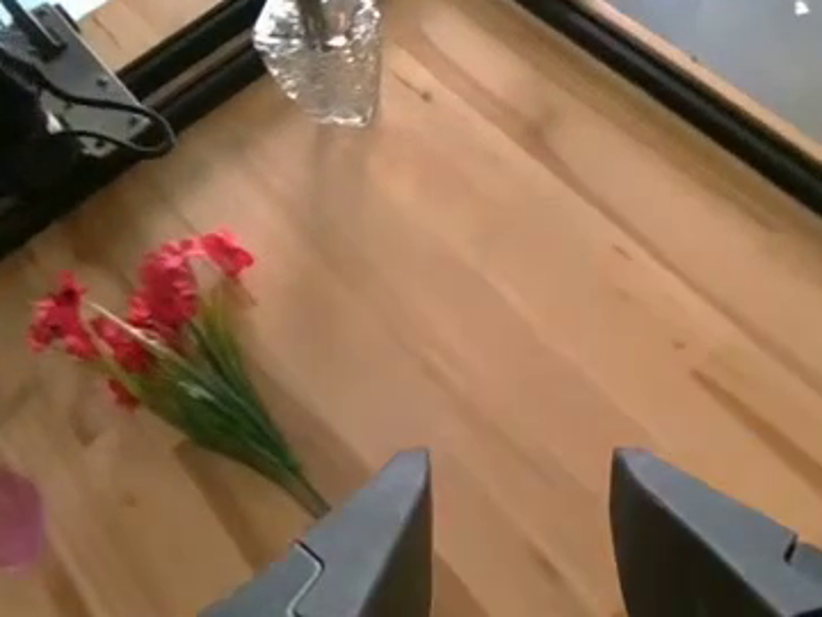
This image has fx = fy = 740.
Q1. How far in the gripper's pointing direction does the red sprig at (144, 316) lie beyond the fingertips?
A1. 35.5 cm

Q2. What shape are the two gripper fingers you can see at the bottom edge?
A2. Angular and wedge-like

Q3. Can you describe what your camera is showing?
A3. A wooden tabletop seen from above has a bunch of red flowers lying on it, with a shiny, clear, crinkled-looking object at the top and two grey gripper fingers at the bottom.

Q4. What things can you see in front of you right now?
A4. I can see red flowers with green stems, a shiny clear object, part of a pink object, a black cable, black rails, a wooden surface and my gripper fingers.

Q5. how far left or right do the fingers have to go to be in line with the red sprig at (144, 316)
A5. left by 21.7 cm

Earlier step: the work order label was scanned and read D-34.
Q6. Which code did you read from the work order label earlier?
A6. The work order label read D-34.

